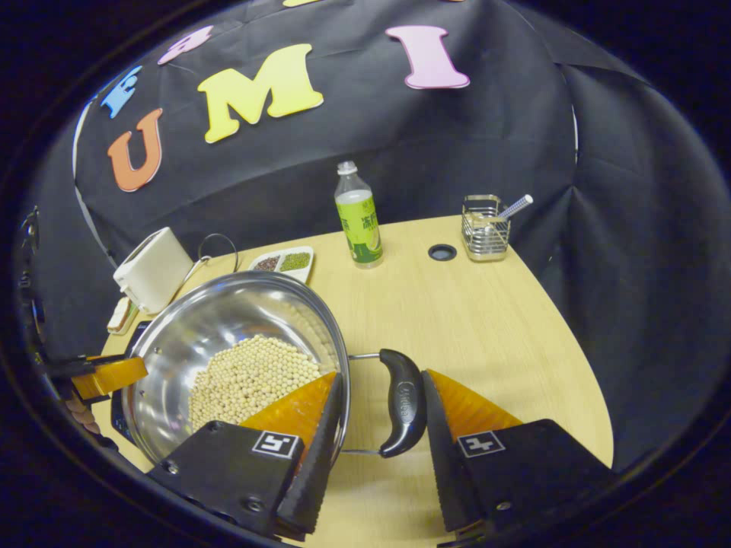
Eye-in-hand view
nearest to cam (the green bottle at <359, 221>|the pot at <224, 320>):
the pot
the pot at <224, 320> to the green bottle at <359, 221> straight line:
10.5 in
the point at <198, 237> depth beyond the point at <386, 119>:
7.8 in
